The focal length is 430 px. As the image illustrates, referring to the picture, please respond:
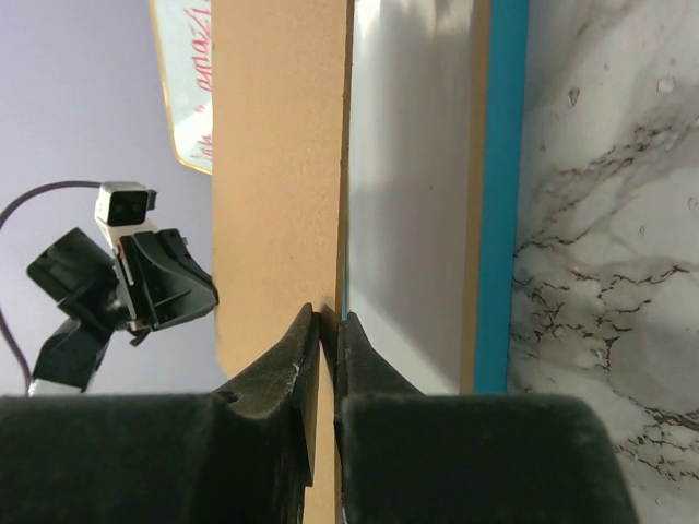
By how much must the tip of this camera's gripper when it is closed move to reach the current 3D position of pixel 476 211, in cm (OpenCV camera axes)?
(6.9, -4.7, 6.9)

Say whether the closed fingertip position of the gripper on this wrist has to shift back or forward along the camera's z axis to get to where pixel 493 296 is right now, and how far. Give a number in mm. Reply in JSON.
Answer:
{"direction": "forward", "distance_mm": 71}

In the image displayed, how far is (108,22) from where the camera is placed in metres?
0.712

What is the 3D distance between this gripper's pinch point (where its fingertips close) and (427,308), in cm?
18.9

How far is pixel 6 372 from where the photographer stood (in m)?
0.759

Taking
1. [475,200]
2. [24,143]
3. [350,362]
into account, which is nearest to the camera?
[350,362]

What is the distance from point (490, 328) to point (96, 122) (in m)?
0.782

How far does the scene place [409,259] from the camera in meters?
0.362

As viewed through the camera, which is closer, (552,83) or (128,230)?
(552,83)

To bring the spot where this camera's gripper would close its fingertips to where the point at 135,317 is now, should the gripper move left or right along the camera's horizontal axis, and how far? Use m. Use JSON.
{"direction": "left", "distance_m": 0.213}

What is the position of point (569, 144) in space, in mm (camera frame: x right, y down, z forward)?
(91, -50, 178)

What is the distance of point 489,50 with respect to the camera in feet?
0.656

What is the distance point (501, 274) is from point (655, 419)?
93 millimetres

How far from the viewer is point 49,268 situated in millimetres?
457

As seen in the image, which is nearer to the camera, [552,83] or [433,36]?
[552,83]

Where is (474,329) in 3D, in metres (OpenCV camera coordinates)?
(0.064, 0.034, 0.224)

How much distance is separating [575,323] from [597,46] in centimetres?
11.0

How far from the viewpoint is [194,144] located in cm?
73.7

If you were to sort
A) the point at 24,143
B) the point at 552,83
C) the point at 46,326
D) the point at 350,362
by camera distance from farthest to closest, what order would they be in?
the point at 46,326
the point at 24,143
the point at 552,83
the point at 350,362

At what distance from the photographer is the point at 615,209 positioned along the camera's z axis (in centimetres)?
15.7

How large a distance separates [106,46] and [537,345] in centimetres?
83.1

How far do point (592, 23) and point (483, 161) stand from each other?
0.225ft

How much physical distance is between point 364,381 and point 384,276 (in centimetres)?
34.3

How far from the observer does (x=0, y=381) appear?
760mm

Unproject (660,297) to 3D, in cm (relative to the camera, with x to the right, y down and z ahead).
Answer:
(10.2, 1.1, 14.1)

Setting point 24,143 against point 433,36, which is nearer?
point 433,36

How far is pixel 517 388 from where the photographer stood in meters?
0.219
